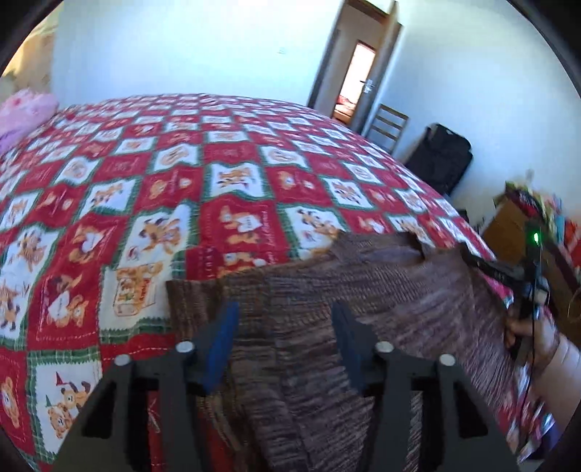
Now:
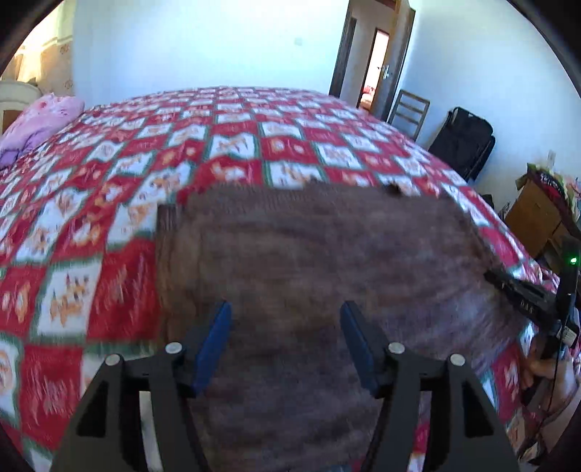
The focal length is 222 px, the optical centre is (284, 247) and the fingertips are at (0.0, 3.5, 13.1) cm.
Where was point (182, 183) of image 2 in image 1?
[183, 236]
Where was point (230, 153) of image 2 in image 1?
[237, 191]
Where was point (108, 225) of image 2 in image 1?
[95, 298]
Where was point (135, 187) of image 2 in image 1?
[119, 233]
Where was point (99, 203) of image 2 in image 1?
[74, 257]
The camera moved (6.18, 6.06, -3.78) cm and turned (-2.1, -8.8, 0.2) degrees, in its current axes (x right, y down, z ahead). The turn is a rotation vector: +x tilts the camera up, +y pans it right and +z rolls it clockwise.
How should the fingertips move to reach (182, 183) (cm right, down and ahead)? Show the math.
Same point in image 1: (183, 236)
Lens distortion: too large to triangulate
Depth: about 24.0 cm
Right of the camera: about -12.3 cm
Down from the camera: about -7.7 cm
Offset = (right, down, depth) - fingertips = (-12.3, -7.7, 24.0) - (0.0, 3.5, 13.1) = (-12.3, -11.2, 10.9) cm
Would closing now pinch that exact spot? no
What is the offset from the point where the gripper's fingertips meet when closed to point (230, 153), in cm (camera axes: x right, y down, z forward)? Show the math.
Same point in image 1: (237, 191)
Lens distortion: too large to triangulate
Depth: about 30.2 cm
Right of the camera: about -8.1 cm
Down from the camera: about -13.9 cm
Offset = (right, down, depth) - fingertips = (-8.1, -13.9, 30.2) - (0.0, 3.5, 13.1) = (-8.1, -17.4, 17.1) cm
Would closing now pinch that exact spot? no
